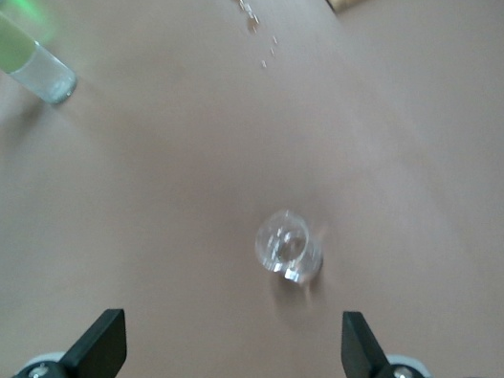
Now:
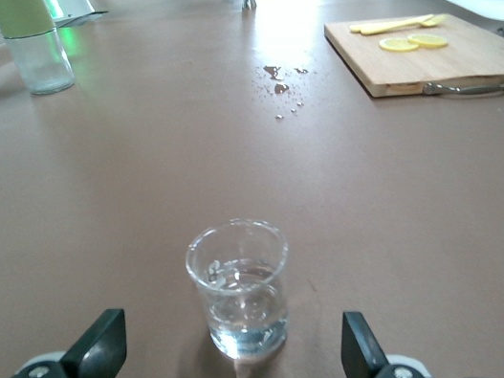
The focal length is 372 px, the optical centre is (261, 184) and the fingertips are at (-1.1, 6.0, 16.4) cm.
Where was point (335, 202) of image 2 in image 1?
[321, 149]
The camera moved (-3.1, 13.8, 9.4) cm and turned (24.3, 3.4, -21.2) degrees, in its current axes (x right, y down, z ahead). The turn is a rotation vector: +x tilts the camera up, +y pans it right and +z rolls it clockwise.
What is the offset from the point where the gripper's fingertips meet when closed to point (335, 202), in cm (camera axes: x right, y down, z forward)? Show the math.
In image 1: (321, 149)
Lens distortion: small
Without the rotation = (321, 149) rotated by (-24.3, -3.4, 21.2) degrees = (280, 329)
Shift in y = 329 - 202 = 127 px
Pixels from centre = 329 - 184 = 145 px
Depth = (focal length * move down - pixels from centre * move ahead) / shift = (372 * 13.8 - 145 * 9.4) / 127 = (5133.6 - 1363) / 127 = 3770.6 / 127 = 29.7 cm
Right of the camera = (x - centre x) * depth / focal length = (335 - 261) * 29.7 / 372 = 5.9 cm
Down from the camera = (y - centre y) * depth / focal length = (202 - 184) * 29.7 / 372 = 1.4 cm
From the fingertips = (right, down, depth) - fingertips = (5.9, 1.4, 29.7) - (-1.1, 6.0, 16.4) = (7.0, -4.6, 13.3) cm
Between the fingers? no
